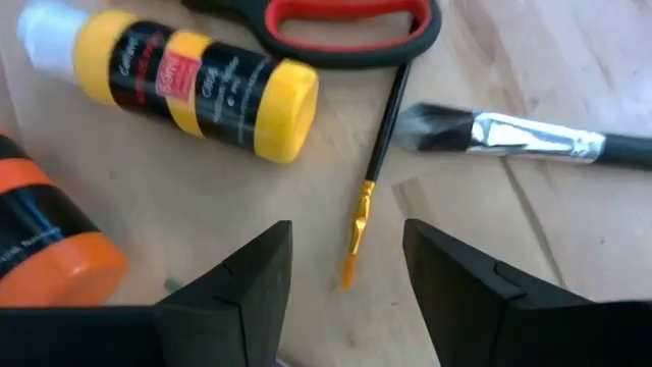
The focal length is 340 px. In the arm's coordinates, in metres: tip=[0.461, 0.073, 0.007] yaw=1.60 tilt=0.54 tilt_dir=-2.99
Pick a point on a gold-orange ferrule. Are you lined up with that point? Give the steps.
Gold-orange ferrule: at (358, 220)
Where the gripper would land: (357, 238)
Gap right in the picture: about 0.000 m
Gap up in the picture: about 0.007 m
Picture right, in the arm's axes = (cos(yaw), sin(yaw)) = (cos(1.60), sin(1.60)) = (-0.029, 1.000)
Picture up, in the arm's axes = (-sin(yaw), cos(yaw)) = (-1.000, -0.029)
Move = gap right * picture right + gap up * picture up = 0.000 * (-0.029, 1.000) + 0.007 * (-1.000, -0.029) = (-0.007, 0.000) m
Goal = tip + move = (0.461, 0.073) + (-0.007, 0.000) = (0.454, 0.073) m
Length of the move = sqrt((-0.007)^2 + 0.000^2) = 0.007 m
Lined up (within 0.02 m)? 0.007 < 0.02, so yes
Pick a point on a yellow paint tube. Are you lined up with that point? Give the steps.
Yellow paint tube: at (173, 75)
Where the gripper would land: (357, 238)
Gap right in the picture: about -0.057 m
Gap up in the picture: about 0.050 m
Picture right, in the arm's axes = (cos(yaw), sin(yaw)) = (cos(1.60), sin(1.60)) = (-0.029, 1.000)
Picture up, in the arm's axes = (-sin(yaw), cos(yaw)) = (-1.000, -0.029)
Move = gap right * picture right + gap up * picture up = -0.057 * (-0.029, 1.000) + 0.050 * (-1.000, -0.029) = (-0.048, -0.058) m
Goal = tip + move = (0.461, 0.073) + (-0.048, -0.058) = (0.413, 0.015) m
Length of the move = sqrt((-0.048)^2 + (-0.058)^2) = 0.075 m
Lined up (within 0.02 m)? 0.075 >= 0.02, so no
